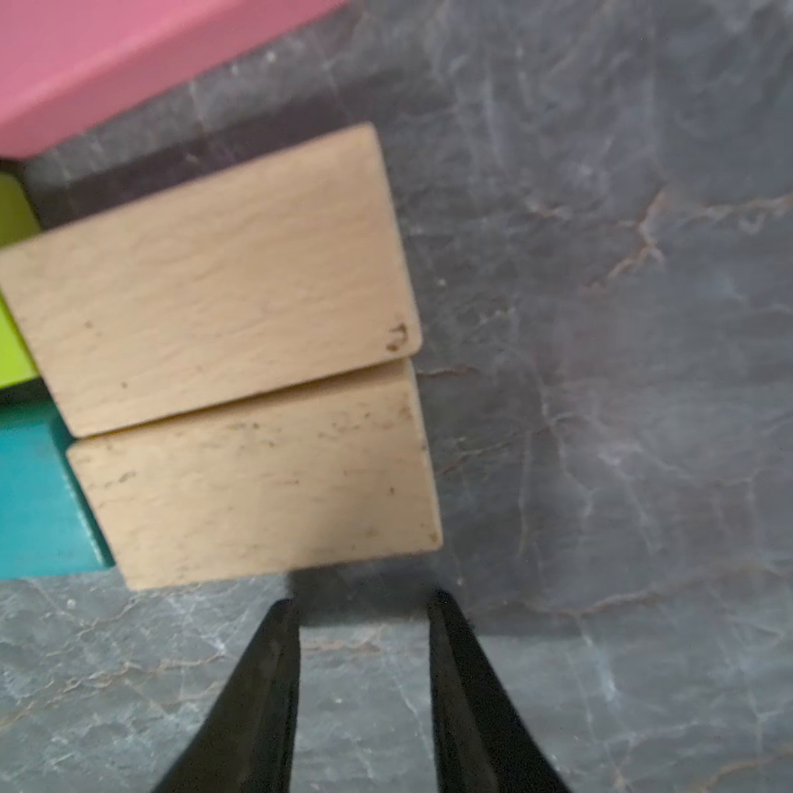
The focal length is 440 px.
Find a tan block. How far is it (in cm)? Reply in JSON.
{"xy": [290, 480], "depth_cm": 7.2}
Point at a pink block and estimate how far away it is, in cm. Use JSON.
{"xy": [17, 73], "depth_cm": 5.7}
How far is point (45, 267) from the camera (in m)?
0.065
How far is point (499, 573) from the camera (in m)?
0.092
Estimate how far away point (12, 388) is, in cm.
8.4
